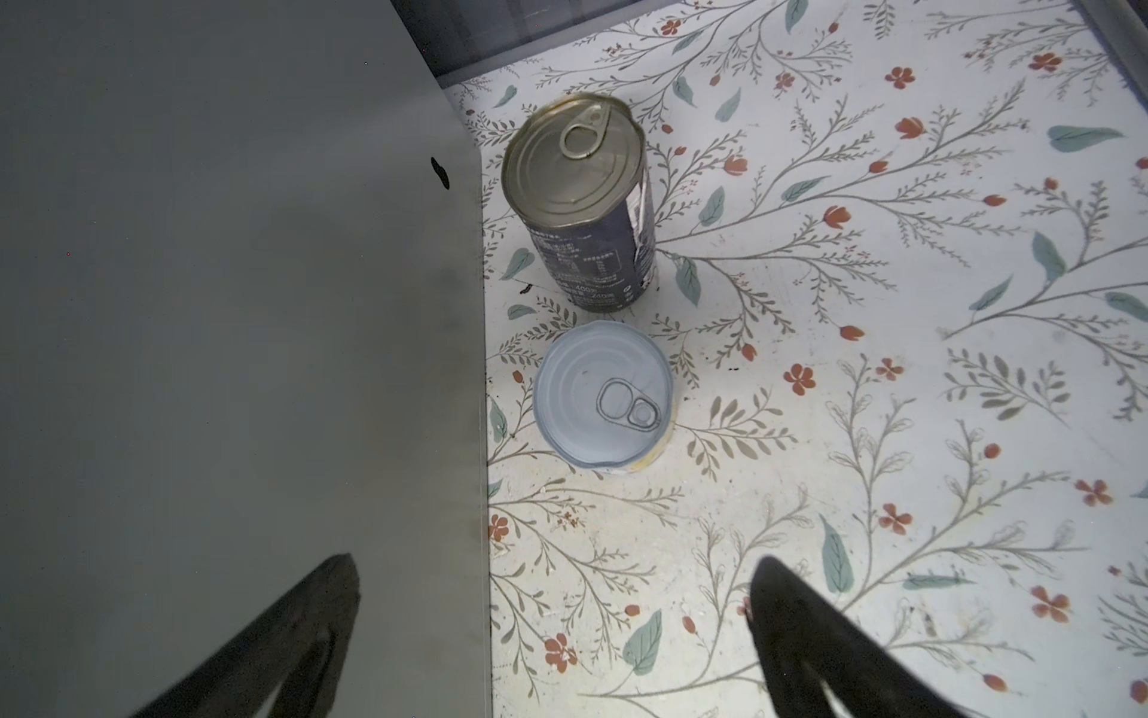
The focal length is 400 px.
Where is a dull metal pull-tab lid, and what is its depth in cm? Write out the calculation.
Location: (583, 211)
Edge pixels: (502, 171), (644, 150)
Size in the image = √((644 - 502)² + (171 - 150)²) = 144 px
True size ≈ 7.3 cm
Distance = focal length · true size / size in the image = 400 · 7.3 / 144 = 20.3 cm
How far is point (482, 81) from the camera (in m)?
0.393
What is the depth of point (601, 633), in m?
0.232
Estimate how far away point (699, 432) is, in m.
0.248
